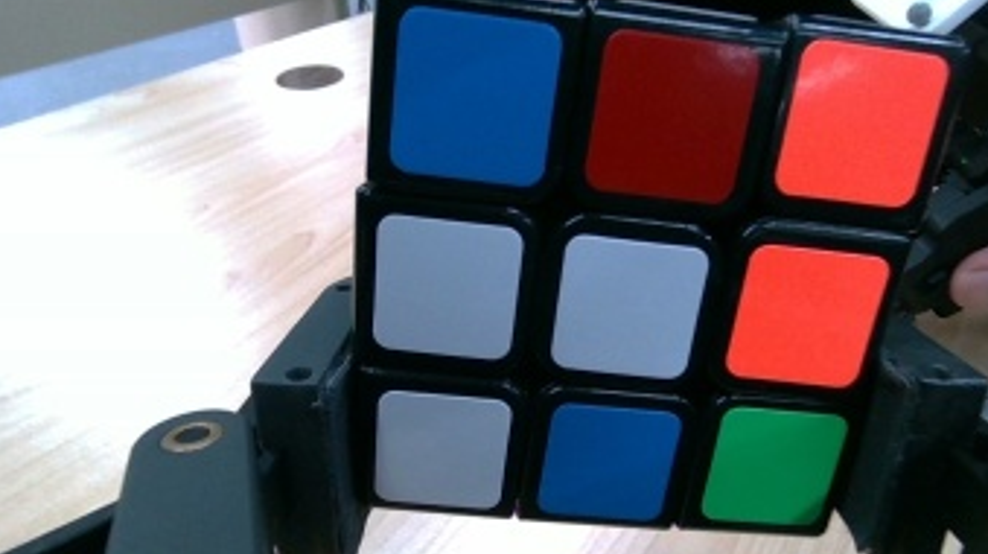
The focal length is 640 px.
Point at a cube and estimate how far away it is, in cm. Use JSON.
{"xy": [657, 260], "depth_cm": 7.6}
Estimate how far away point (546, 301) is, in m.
0.08
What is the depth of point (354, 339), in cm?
8.1
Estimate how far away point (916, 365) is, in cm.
7.7
